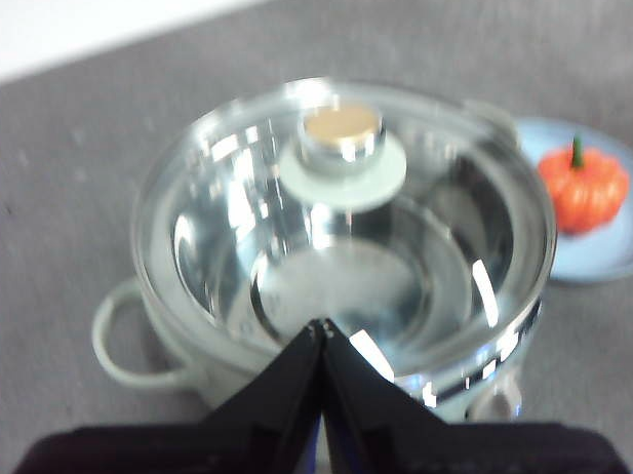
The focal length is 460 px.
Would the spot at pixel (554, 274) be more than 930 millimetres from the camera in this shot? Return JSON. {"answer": false}
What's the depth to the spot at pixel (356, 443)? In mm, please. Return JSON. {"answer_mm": 76}
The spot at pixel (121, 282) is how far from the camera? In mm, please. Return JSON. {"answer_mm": 416}
